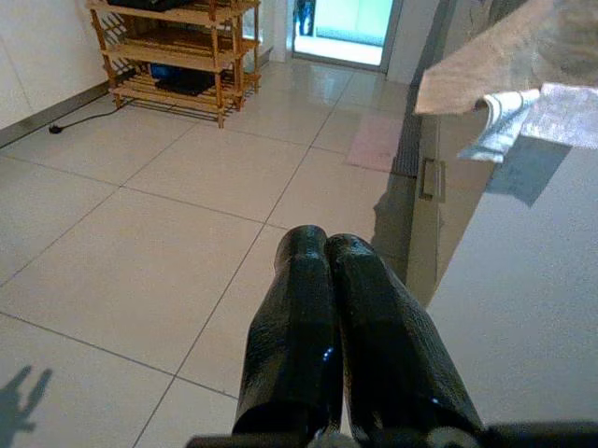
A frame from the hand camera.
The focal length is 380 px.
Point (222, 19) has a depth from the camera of 56.0 in.
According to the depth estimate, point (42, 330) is 34.6 in from the camera.
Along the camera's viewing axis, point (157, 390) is 31.3 in out.
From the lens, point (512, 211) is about 18.7 in away.
